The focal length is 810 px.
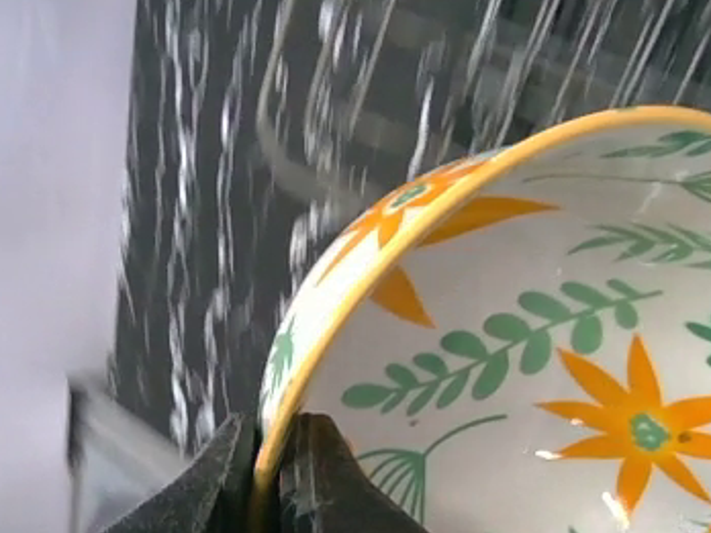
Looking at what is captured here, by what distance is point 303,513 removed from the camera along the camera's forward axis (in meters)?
0.094

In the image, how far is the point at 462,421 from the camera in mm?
191

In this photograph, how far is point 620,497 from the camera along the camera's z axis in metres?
0.190

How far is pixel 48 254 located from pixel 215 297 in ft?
0.692

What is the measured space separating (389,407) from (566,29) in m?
0.309

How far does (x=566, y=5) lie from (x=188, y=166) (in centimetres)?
35.5

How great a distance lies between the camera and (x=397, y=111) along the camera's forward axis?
514 millimetres

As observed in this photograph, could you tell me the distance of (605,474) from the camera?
192 mm

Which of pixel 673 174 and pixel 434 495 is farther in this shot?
pixel 434 495

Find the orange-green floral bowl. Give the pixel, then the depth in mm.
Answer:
[583, 370], 193 mm

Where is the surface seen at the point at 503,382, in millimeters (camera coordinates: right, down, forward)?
(35, 28, 192)

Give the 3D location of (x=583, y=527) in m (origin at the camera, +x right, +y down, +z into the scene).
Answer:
(0.054, 0.062, 0.189)

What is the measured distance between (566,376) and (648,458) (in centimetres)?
2.7

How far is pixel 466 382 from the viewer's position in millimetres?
190

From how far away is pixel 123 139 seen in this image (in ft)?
2.561

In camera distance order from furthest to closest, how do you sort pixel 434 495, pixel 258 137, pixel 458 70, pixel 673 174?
pixel 258 137 → pixel 458 70 → pixel 434 495 → pixel 673 174

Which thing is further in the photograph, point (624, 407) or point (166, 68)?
point (166, 68)

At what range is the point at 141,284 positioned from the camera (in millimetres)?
736
